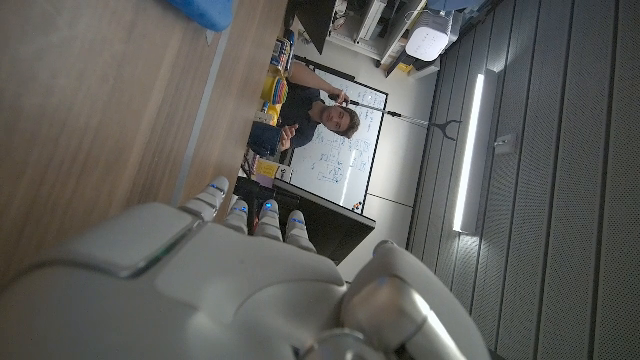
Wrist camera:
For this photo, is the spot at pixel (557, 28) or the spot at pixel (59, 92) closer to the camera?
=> The spot at pixel (59, 92).
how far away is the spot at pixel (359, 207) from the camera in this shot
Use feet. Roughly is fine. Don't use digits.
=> Eight feet.
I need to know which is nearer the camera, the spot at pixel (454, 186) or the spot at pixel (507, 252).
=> The spot at pixel (507, 252).
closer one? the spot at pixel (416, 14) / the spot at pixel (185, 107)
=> The spot at pixel (185, 107).
